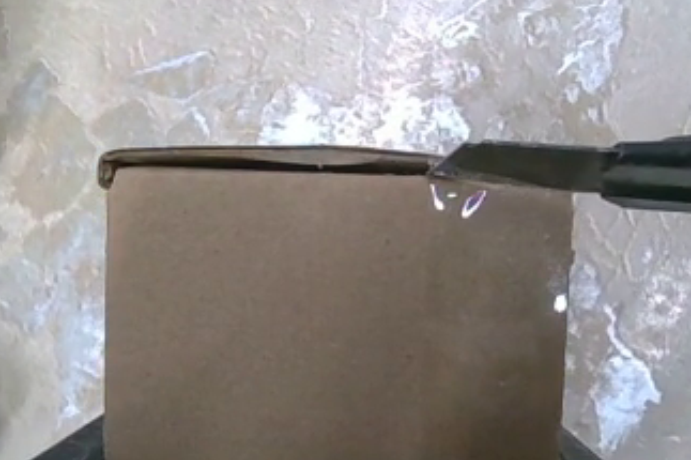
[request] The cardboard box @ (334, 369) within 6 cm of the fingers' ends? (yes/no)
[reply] Yes
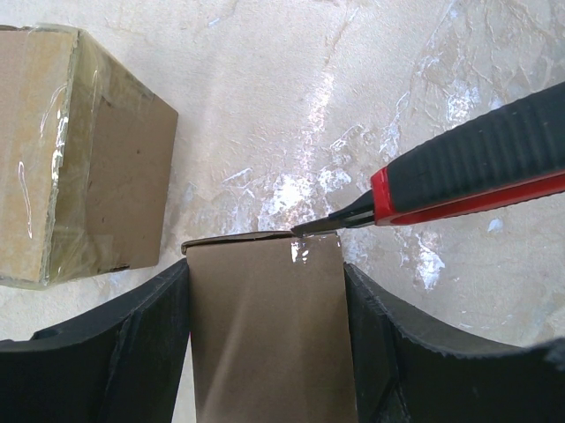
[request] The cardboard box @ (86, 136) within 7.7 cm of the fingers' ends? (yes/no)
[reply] No
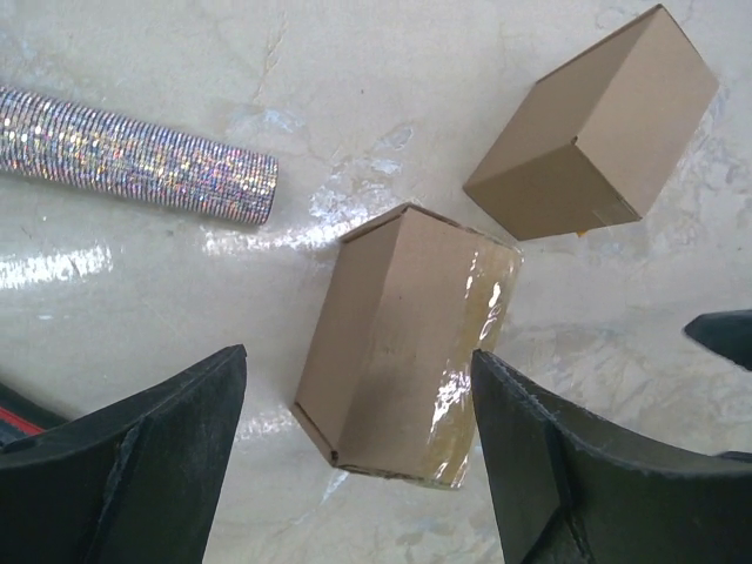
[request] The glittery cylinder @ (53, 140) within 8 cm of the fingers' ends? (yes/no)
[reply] No
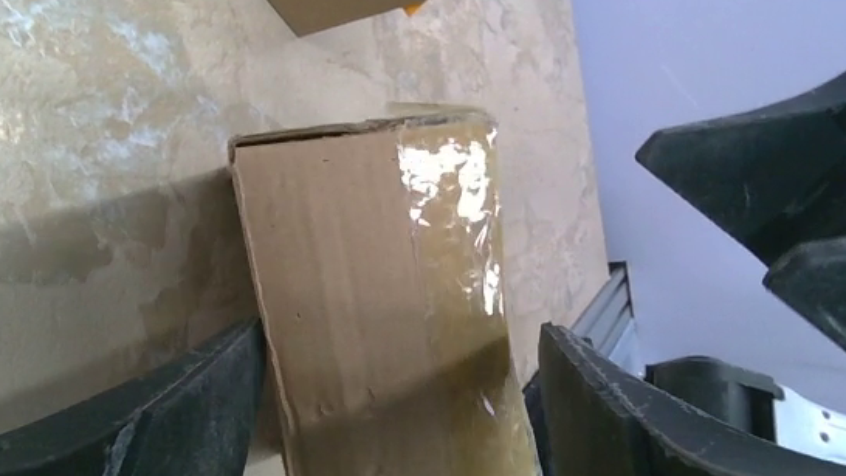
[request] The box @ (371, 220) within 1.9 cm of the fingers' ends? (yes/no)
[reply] No
